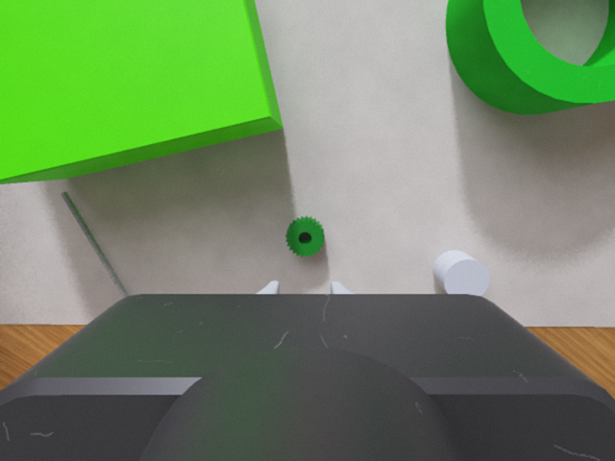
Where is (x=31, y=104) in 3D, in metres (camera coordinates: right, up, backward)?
(-0.125, 0.057, -0.164)

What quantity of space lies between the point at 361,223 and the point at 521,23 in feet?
0.423

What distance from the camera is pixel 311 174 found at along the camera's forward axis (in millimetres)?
229

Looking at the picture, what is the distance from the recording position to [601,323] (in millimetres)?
244

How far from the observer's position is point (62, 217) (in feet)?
0.781

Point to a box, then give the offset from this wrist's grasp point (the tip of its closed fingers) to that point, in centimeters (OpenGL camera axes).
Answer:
[127,83], offset (-7.9, 9.4, 1.6)

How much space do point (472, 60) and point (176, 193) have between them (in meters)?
0.188

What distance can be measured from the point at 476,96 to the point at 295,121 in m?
0.109

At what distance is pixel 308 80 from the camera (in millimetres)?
218

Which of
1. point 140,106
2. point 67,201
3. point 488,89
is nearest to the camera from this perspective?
point 140,106

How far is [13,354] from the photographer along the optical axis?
25.9cm

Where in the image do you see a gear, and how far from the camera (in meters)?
(302,243), 0.226 meters

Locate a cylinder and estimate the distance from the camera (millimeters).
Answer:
[460, 274], 217 millimeters

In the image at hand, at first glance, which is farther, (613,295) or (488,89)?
(613,295)

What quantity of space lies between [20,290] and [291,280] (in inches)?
7.32

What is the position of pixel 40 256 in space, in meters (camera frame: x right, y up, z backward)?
(-0.179, -0.018, -0.244)

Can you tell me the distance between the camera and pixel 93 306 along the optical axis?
25.0 cm

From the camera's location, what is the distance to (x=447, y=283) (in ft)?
0.716

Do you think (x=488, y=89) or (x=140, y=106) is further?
(x=488, y=89)

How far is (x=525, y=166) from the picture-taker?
22.5cm
